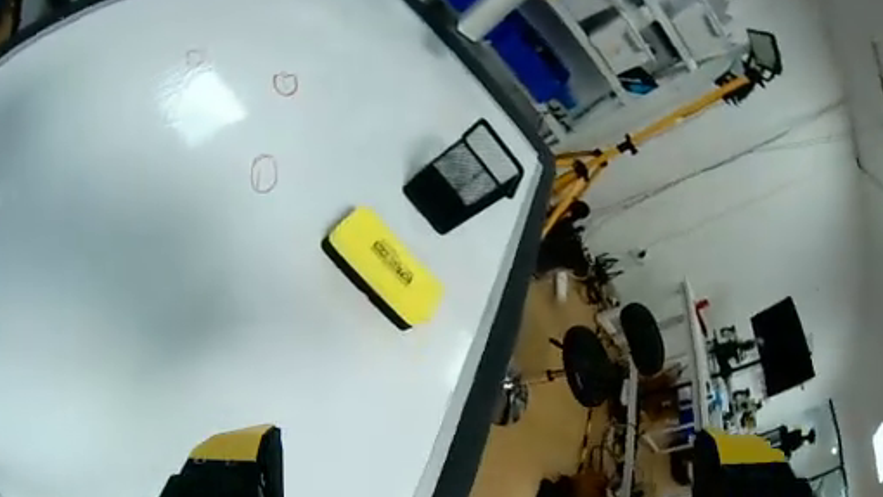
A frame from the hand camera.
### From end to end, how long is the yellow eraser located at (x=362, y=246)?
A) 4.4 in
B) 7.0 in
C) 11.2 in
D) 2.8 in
A) 4.4 in

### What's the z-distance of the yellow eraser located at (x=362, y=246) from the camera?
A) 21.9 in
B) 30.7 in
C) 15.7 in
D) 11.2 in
D) 11.2 in

